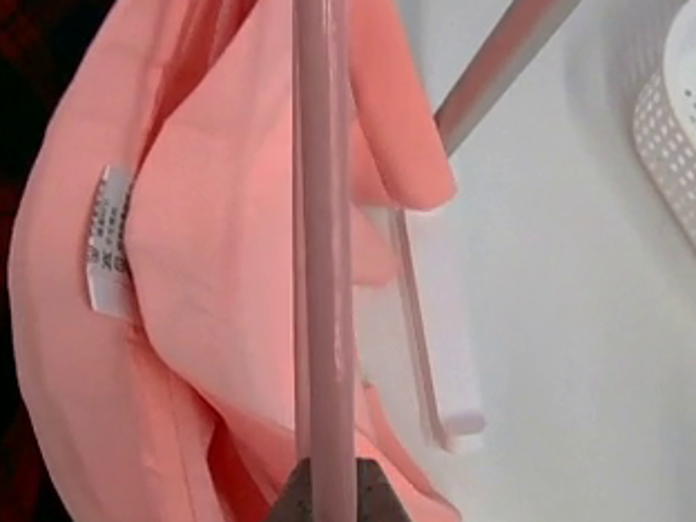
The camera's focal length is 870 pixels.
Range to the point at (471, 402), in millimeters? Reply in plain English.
The depth is 548 mm.
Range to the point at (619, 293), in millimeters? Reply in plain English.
The depth is 615 mm.
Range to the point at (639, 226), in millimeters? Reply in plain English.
The depth is 633 mm.
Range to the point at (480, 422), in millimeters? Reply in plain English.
The depth is 545 mm.
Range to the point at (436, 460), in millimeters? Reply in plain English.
The depth is 551 mm.
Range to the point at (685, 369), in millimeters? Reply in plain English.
The depth is 611 mm.
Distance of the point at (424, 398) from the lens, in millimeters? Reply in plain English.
Looks like 557 mm.
